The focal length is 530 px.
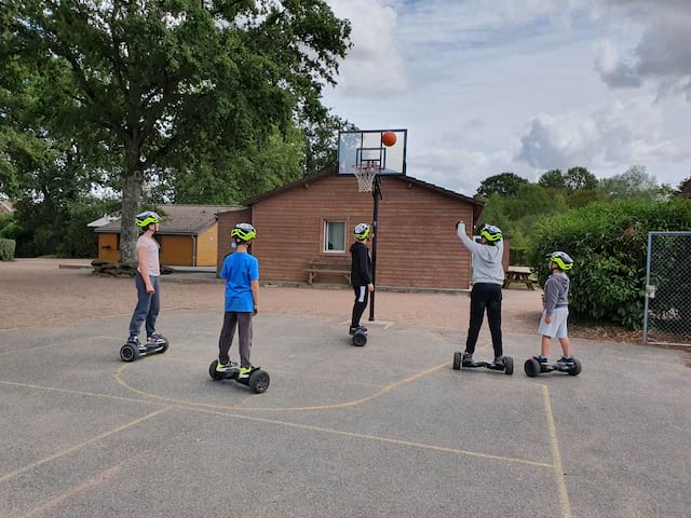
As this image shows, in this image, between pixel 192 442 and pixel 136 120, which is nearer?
pixel 192 442

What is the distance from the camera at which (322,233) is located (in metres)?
21.7

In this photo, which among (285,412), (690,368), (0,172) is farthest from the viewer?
(0,172)

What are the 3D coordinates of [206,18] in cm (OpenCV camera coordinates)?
(-467, -809, 1781)

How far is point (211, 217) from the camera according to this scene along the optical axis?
41.1 m

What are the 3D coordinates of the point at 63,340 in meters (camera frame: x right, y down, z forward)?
(-4.54, 1.31, 8.50)

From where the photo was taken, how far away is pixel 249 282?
5.93 meters

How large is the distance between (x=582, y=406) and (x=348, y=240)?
52.8ft

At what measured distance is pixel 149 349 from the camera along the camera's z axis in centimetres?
745

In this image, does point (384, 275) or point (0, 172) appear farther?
point (0, 172)

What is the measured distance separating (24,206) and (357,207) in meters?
40.8

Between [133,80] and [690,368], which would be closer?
[690,368]

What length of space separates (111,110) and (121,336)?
52.9 ft

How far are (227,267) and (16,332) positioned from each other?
17.6ft

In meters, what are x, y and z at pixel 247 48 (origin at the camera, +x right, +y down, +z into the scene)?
(-3.74, -8.08, 20.25)

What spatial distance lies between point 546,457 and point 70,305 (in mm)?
12190

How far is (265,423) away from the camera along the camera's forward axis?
4875 millimetres

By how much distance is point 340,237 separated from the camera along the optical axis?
71.5 feet

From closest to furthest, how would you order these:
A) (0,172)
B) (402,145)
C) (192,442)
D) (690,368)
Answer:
(192,442) < (690,368) < (402,145) < (0,172)

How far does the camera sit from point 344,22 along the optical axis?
2203cm

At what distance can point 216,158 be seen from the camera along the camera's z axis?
24.4 metres

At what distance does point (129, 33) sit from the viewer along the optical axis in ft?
58.9

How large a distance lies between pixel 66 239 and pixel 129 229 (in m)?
26.0
